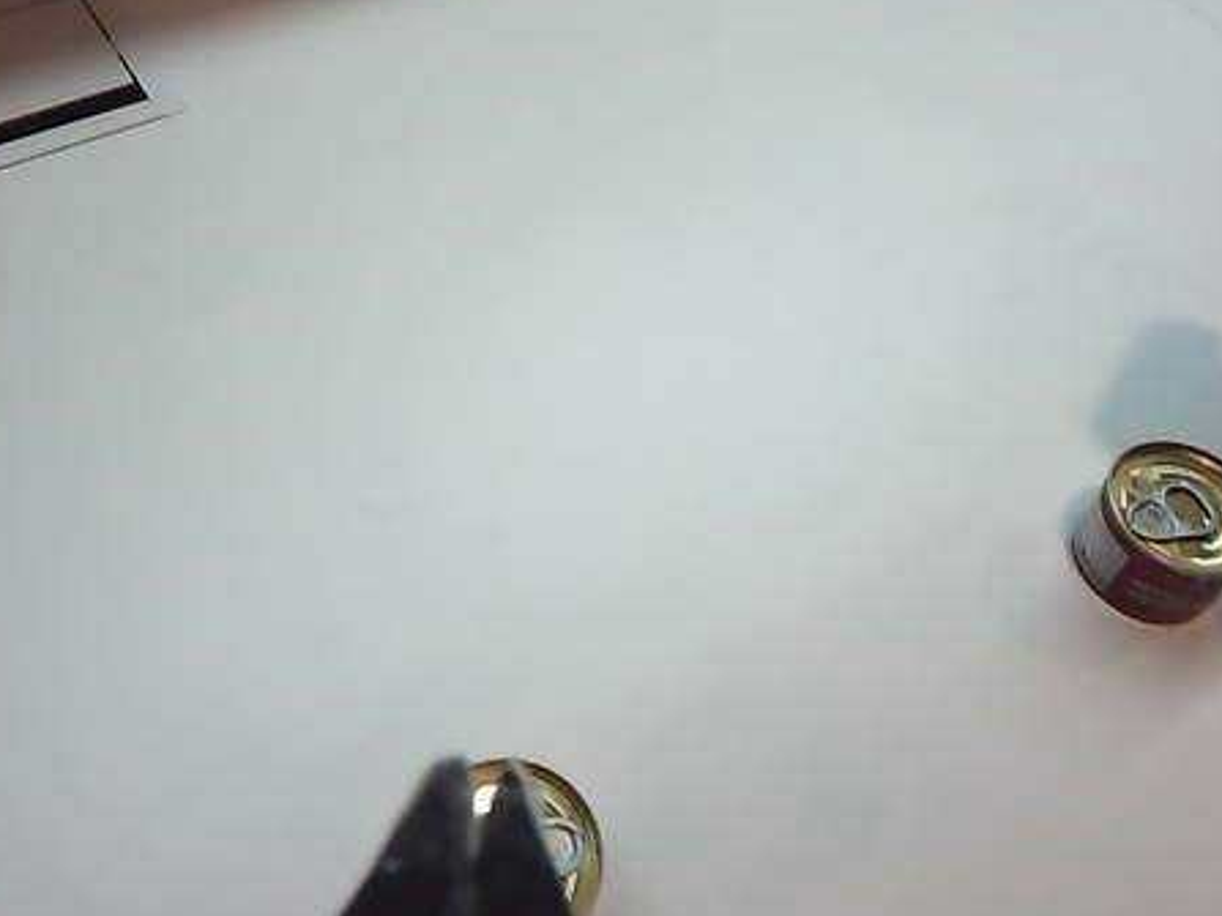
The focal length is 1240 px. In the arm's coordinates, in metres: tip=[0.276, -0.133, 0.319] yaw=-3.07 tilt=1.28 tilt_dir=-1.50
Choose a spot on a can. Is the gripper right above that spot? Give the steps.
Can: at (1174, 526)
Going straight down, the gripper lands: below the picture
Offset right in the picture ≈ 0.211 m
Offset up in the picture ≈ 0.211 m
Picture right, in the arm's axes = (cos(yaw), sin(yaw)) = (cos(-3.07), sin(-3.07)) = (-0.997, -0.072)
Picture up, in the arm's axes = (-sin(yaw), cos(yaw)) = (0.072, -0.997)
Move = offset right · picture right + offset up · picture up = 0.211 · (-0.997, -0.072) + 0.211 · (0.072, -0.997) = (-0.195, -0.226) m
Target = tip + move = (0.276, -0.133) + (-0.195, -0.226) = (0.081, -0.359) m
Length of the move = √((-0.195)² + (-0.226)²) = 0.298 m
Lined up (within 0.02 m)? 0.298 ≥ 0.02, so no
